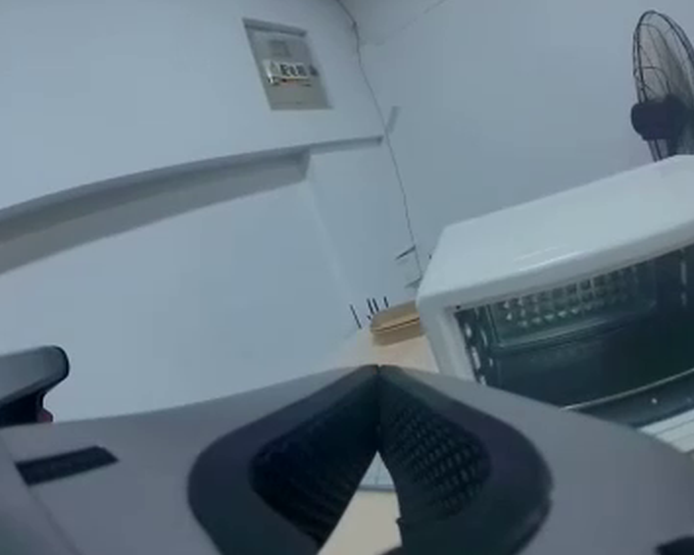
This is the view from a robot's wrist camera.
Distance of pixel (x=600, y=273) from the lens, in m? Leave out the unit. 0.18
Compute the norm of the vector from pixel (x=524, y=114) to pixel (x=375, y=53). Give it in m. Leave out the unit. 1.11
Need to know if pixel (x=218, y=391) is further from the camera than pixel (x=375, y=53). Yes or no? no
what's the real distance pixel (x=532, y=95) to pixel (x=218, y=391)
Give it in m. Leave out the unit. 2.10
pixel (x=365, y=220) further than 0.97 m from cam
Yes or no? yes
